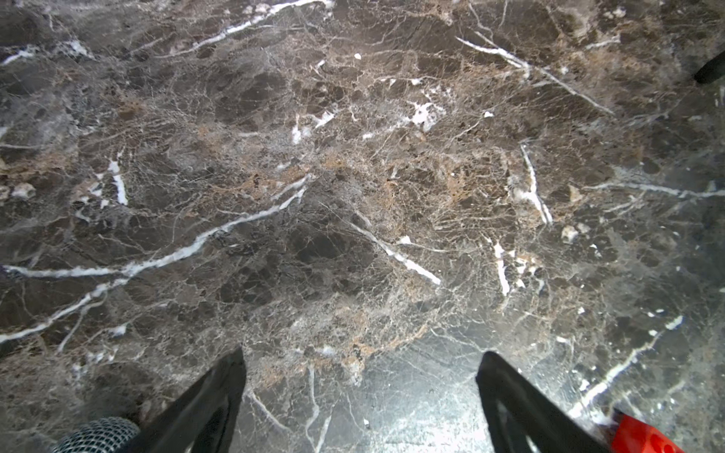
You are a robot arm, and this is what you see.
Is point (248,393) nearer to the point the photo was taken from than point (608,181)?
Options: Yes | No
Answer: Yes
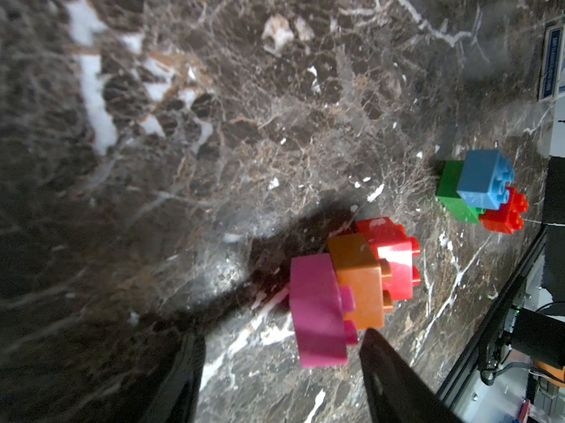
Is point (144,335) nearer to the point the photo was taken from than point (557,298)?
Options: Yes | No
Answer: Yes
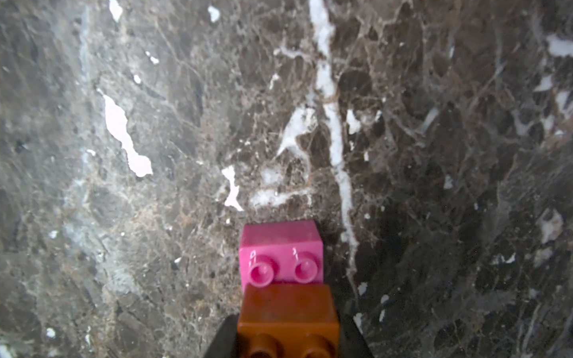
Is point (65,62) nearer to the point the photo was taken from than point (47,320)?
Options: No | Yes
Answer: Yes
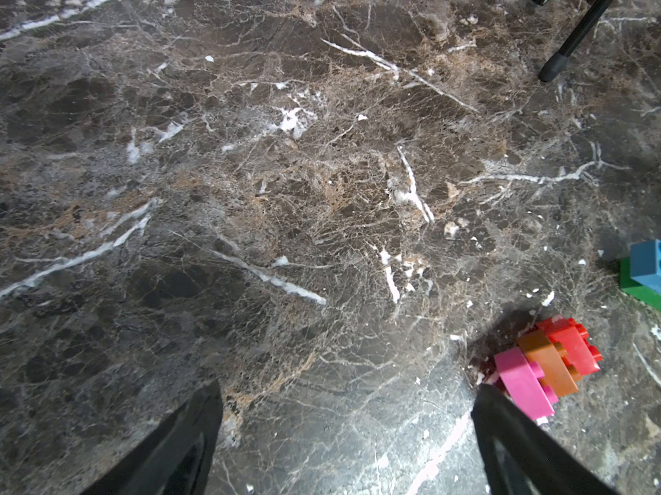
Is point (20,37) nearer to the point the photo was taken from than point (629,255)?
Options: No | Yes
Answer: Yes
